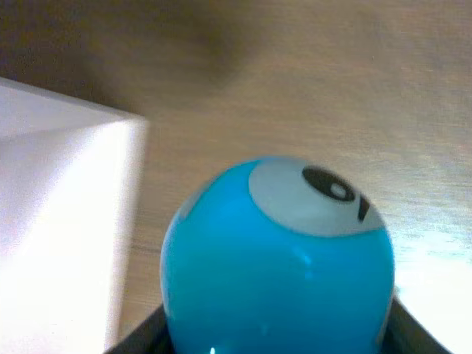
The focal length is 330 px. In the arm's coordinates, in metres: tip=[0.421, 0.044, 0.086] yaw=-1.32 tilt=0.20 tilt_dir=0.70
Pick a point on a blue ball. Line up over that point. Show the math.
Blue ball: pixel (278, 265)
Going straight down, the gripper lands at: (285, 199)
Error right in the image ≈ 0.004 m
Error up in the image ≈ 0.025 m, ignoring height (the point only appears below the landing spot because of the viewpoint)
Image right, in the arm's axes = (cos(yaw), sin(yaw)) = (cos(-1.32), sin(-1.32)) = (0.248, -0.969)
Image up, in the arm's axes = (-sin(yaw), cos(yaw)) = (0.969, 0.248)
Move = error right · image right + error up · image up = 0.004 · (0.248, -0.969) + 0.025 · (0.969, 0.248) = (0.025, 0.002) m
New position = tip + move = (0.421, 0.044) + (0.025, 0.002) = (0.446, 0.046) m
Length of the move = √(0.025² + 0.002²) = 0.025 m
Lined up before the move (within 0.02 m)? 0.025 ≥ 0.02, so no
